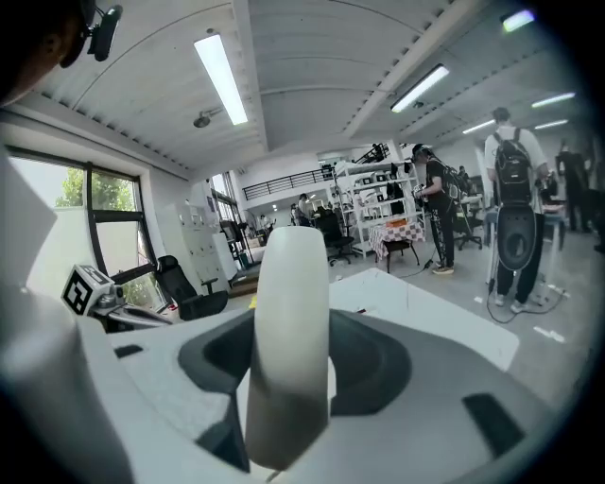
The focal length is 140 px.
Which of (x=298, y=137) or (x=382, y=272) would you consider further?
(x=298, y=137)

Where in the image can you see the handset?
[291,331]

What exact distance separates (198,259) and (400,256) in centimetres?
343.4

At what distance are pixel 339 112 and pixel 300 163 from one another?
2498mm

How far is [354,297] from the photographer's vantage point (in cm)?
54.2

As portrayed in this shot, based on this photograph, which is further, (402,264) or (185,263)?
(402,264)

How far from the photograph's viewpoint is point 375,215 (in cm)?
543.2

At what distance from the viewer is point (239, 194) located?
14.624 ft

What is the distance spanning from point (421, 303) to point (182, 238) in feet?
8.00

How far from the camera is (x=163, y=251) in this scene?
1.71 metres

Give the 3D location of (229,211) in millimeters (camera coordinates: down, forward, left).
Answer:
(-1066, 4676, 2309)

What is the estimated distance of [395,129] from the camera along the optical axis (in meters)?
2.82

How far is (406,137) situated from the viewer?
297.1 cm

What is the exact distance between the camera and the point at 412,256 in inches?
82.74

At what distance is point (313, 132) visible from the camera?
2665 mm

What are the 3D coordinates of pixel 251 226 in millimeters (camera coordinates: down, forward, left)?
(-529, 4785, 1497)

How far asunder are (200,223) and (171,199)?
2.449 ft

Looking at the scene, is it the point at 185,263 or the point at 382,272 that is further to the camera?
the point at 185,263
